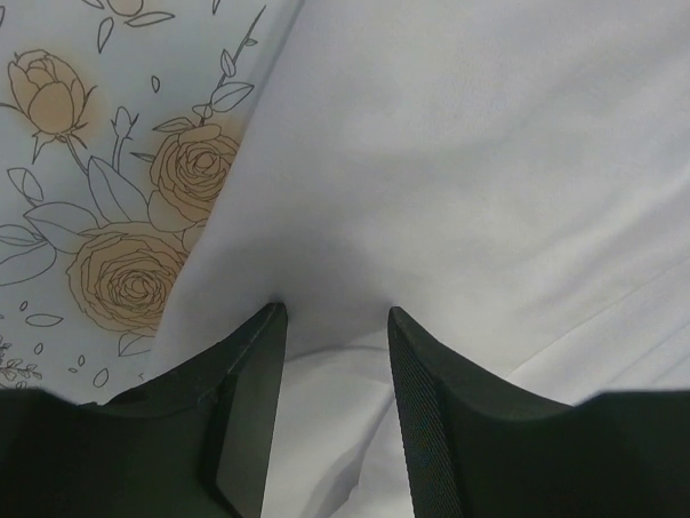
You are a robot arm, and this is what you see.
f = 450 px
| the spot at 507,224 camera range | 14.8 centimetres |
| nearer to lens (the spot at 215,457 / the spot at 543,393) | the spot at 215,457 |
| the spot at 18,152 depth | 11.0 centimetres |
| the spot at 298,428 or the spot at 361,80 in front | the spot at 361,80 |
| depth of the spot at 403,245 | 14.4 centimetres |
